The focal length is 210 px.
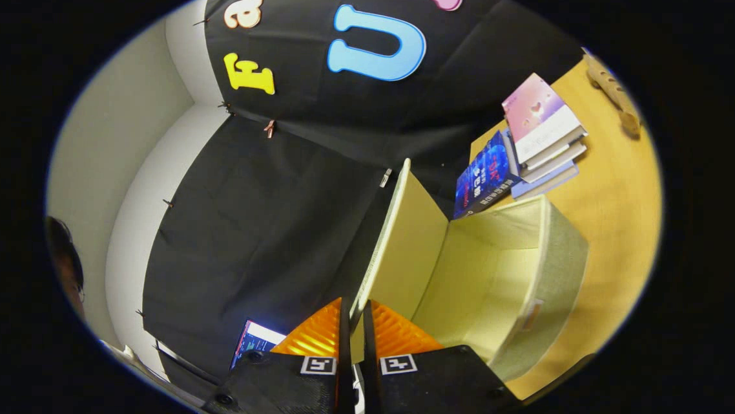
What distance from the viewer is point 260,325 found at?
0.663 m

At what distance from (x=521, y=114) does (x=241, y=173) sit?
3.990 feet

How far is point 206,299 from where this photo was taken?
2.255ft

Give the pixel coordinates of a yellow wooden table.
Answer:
[617, 191]

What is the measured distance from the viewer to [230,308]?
27.73 inches

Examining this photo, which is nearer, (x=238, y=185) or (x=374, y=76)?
(x=374, y=76)

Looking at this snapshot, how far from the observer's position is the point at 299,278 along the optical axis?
837 millimetres

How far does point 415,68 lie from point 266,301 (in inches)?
46.18

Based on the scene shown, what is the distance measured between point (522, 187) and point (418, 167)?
0.707m

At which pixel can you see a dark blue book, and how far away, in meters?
[484,182], 0.459 meters

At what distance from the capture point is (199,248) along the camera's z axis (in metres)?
0.784

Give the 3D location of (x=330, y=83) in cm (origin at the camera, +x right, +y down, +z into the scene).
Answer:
(-14.4, -58.0, 71.7)

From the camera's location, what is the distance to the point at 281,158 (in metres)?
1.063

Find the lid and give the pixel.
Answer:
(413, 240)

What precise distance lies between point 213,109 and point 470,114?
69.57 inches

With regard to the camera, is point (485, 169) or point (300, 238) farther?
point (300, 238)

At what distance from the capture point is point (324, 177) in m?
1.050

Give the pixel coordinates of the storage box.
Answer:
(560, 262)

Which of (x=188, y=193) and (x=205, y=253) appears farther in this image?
(x=188, y=193)

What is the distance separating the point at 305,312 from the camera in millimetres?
782

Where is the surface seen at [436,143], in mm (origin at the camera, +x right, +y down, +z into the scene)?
(310, -324, 870)
